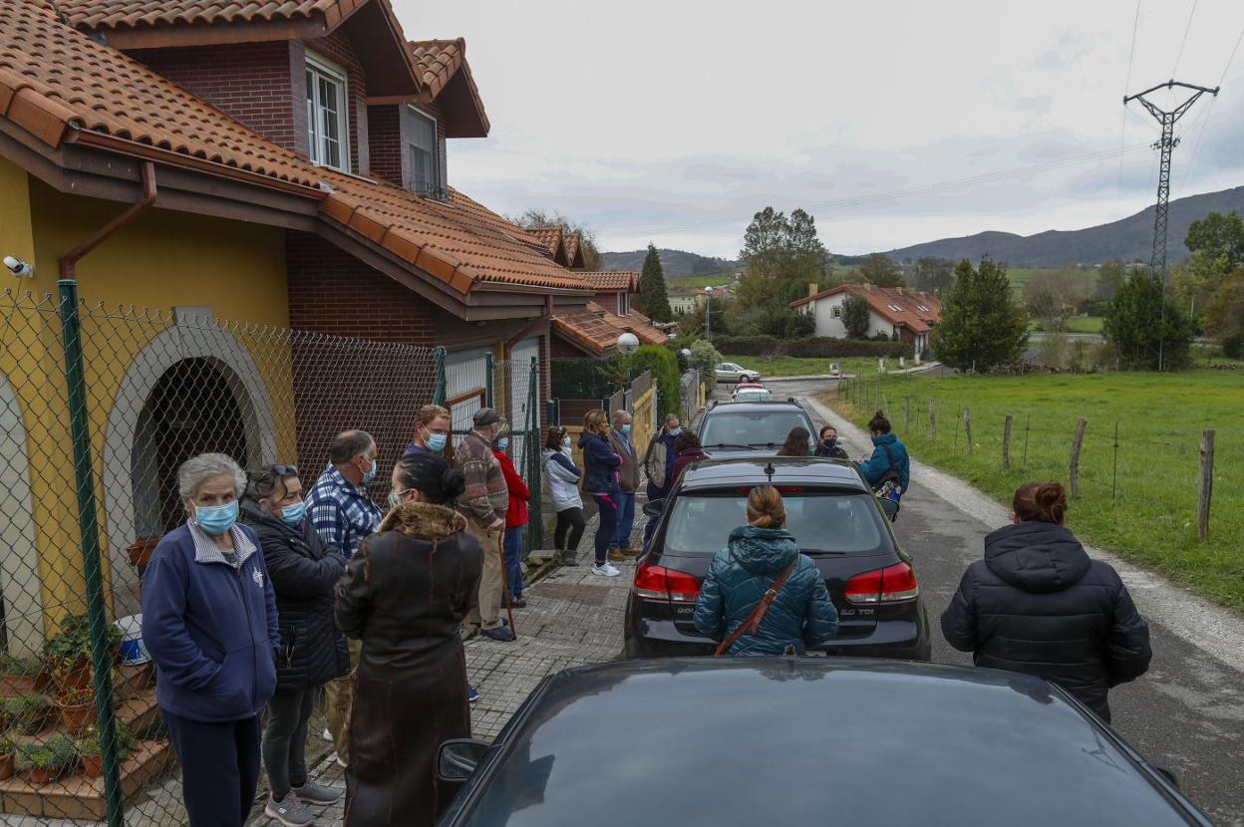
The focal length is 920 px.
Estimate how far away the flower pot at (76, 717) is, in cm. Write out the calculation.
Endpoints: (61, 717), (96, 717)
Real size ≈ 17.2 cm
Size in pixels = 96 − 61 = 35 px
Depth = focal length × real size / size in pixels = 920 × 17.2 / 35 = 452.1 cm
